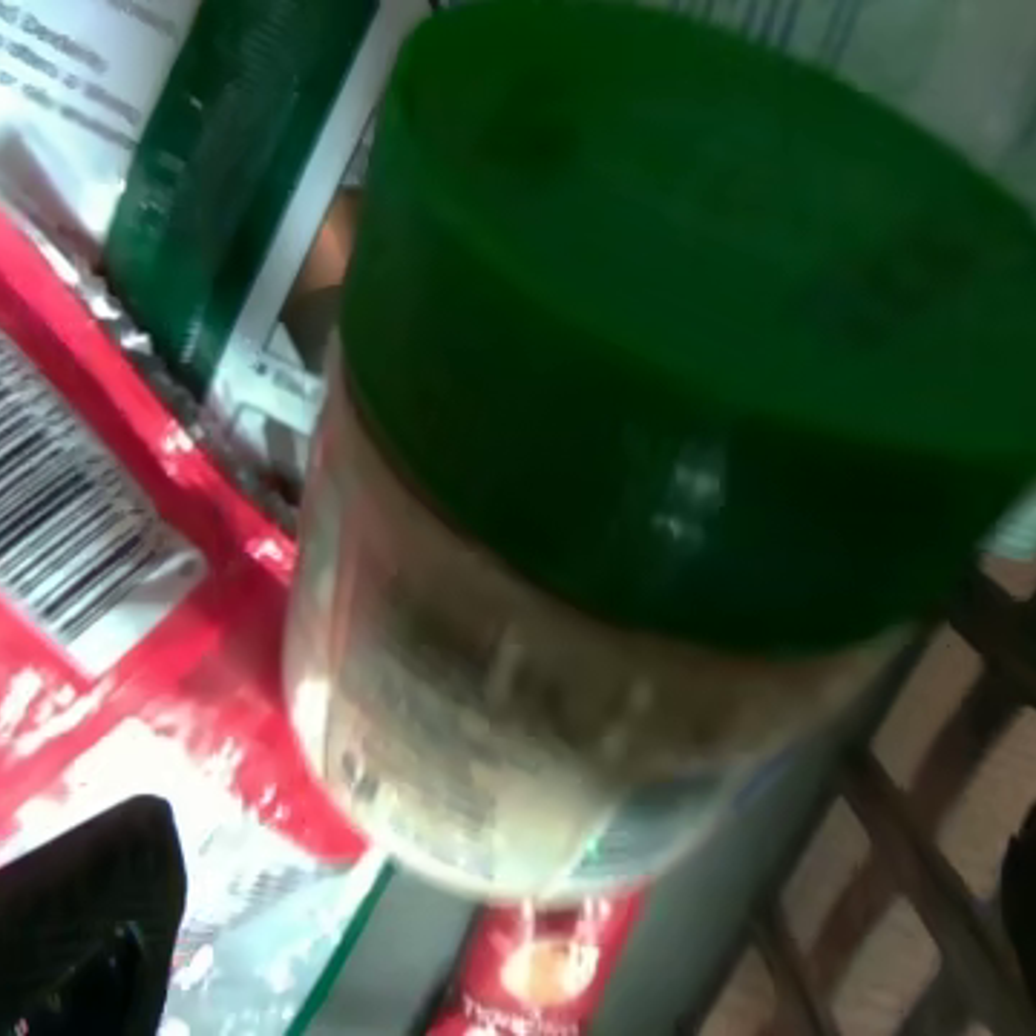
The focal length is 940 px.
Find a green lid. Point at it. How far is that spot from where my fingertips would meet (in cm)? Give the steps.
Where the fingertips would meet: at (579, 850), depth ≈ 9.5 cm
Green lid: at (718, 447), depth ≈ 6.3 cm
Forward = object depth - fingertip depth = 6.3 - 9.5 = -3.2 cm
Right of the fingertips ≈ 1.0 cm
Down from the fingertips ≈ -3.9 cm
Straight-line distance = sqrt(forward^2 + right^2 + down^2) = sqrt((-3.2)^2 + 1.0^2 + (-3.9)^2) = 5.1 cm
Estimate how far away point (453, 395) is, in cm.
6.8
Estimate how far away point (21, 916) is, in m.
0.073
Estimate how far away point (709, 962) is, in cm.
18.6
